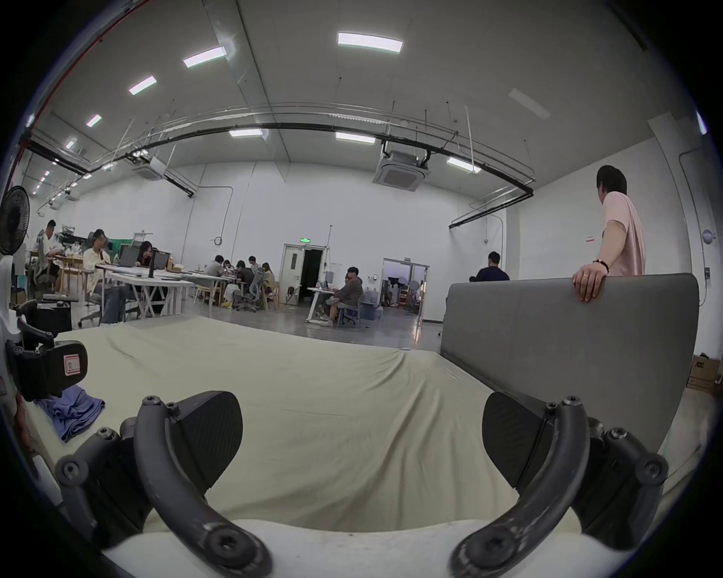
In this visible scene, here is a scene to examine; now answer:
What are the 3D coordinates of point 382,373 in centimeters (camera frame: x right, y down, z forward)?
(9.9, 39.0, 94.4)

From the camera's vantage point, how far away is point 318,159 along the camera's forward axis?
6782mm

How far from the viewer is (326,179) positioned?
712.3 centimetres

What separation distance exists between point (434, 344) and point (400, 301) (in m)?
3.769

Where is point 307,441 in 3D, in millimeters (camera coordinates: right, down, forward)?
(-127, 359, 413)

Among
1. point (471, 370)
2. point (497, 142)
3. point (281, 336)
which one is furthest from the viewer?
point (497, 142)

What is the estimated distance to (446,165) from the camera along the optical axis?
235.91 inches

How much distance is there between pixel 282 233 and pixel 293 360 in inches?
270.77

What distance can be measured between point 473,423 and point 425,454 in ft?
0.787

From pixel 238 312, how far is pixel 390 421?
15.129 ft

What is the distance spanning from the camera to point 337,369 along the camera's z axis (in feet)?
3.039

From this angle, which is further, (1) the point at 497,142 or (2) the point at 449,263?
(2) the point at 449,263

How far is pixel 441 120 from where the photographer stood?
3965mm

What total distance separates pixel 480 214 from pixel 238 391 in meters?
7.061

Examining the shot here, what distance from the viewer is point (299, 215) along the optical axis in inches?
276.74

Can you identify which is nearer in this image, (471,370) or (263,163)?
(471,370)

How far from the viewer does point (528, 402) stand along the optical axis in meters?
0.576

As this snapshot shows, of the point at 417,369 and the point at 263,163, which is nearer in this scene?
the point at 417,369

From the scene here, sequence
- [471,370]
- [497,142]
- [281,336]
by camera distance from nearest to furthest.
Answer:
1. [471,370]
2. [281,336]
3. [497,142]

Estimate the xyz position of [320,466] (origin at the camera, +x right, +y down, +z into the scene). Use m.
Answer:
(-0.084, 0.364, 0.336)

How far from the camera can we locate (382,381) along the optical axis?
2.787 feet

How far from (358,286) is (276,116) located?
5.239 m

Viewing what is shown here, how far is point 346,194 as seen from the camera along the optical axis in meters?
7.207
